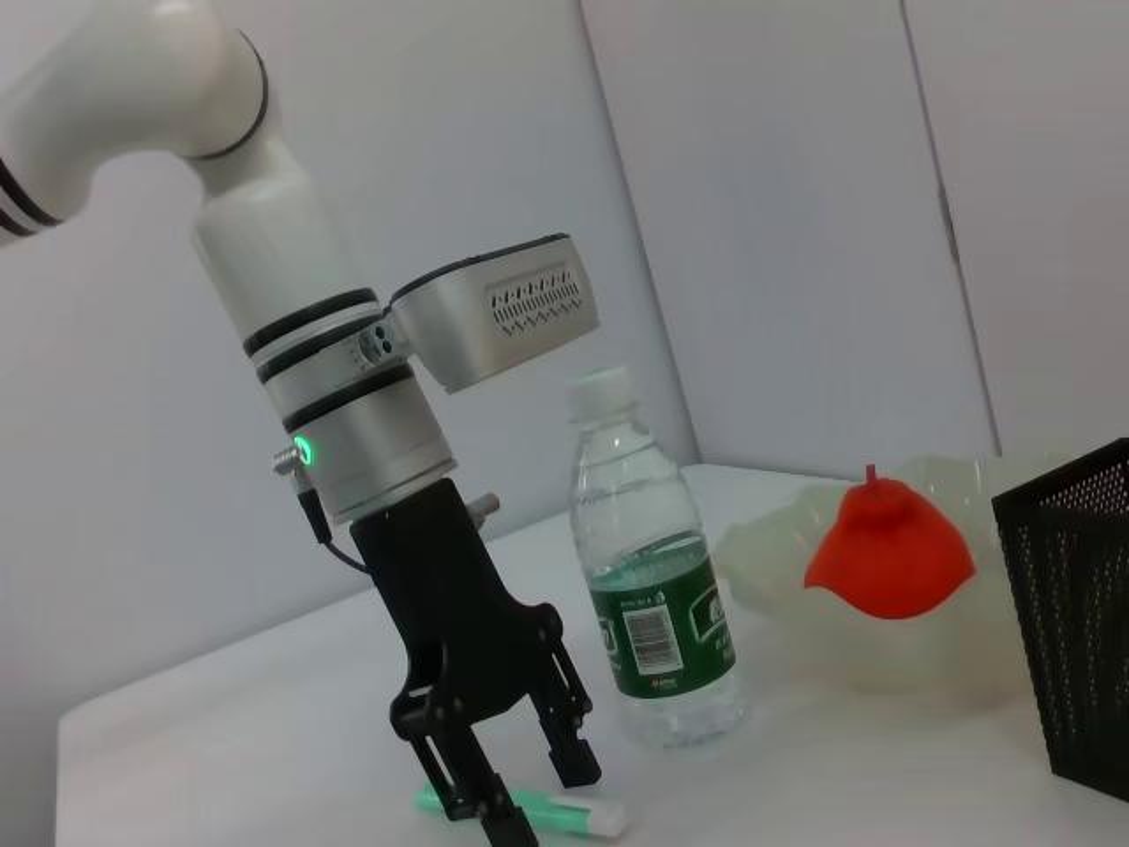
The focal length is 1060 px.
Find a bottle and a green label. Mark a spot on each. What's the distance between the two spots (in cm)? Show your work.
Bottle: at (637, 524), depth ≈ 48.0 cm
Green label: at (664, 630), depth ≈ 48.0 cm
Gap in the image plane ≈ 4.9 cm
Depth gap = 48.0 − 48.0 = 0.0 cm
Total distance = √(gap in the image plane² + depth gap²) = √(4.9² + 0.0²) = 4.9 cm
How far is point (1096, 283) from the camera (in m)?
0.597
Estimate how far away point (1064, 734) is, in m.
0.387
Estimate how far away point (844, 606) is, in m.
0.476
